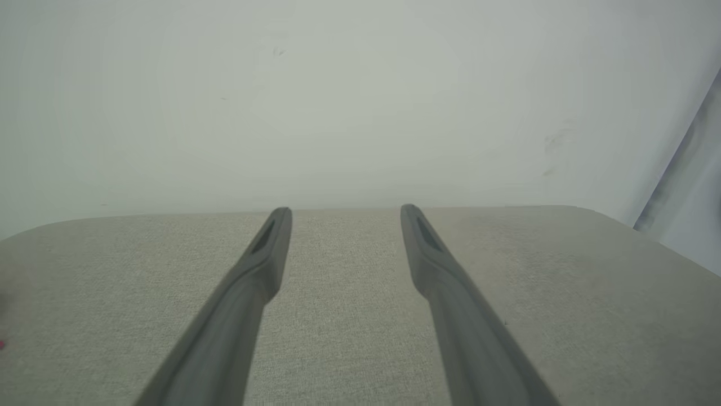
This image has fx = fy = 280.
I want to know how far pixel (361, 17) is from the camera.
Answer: About 0.530 m.
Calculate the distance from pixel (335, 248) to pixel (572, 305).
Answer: About 0.289 m.
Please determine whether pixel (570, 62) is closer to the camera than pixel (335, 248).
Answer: No.
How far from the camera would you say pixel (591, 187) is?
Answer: About 0.856 m.
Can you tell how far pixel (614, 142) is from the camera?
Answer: About 0.804 m.
